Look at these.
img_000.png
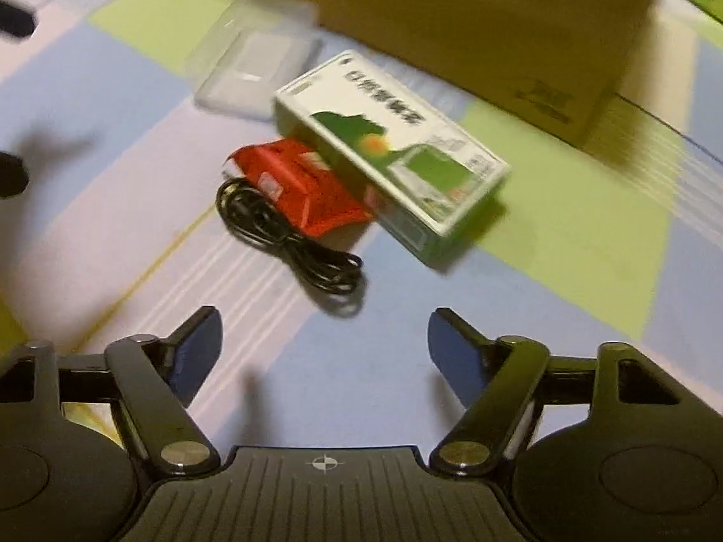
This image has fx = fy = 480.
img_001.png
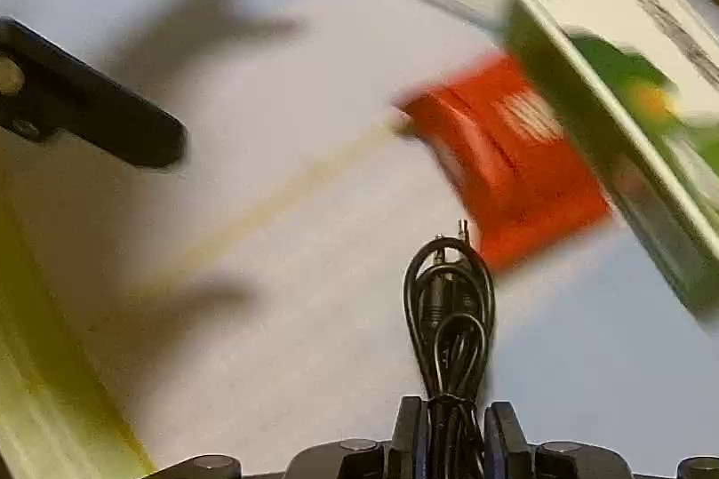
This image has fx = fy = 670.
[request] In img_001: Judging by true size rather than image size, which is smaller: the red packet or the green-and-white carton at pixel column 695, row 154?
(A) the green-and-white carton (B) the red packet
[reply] (B)
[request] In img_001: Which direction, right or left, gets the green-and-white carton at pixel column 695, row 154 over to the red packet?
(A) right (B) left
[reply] (B)
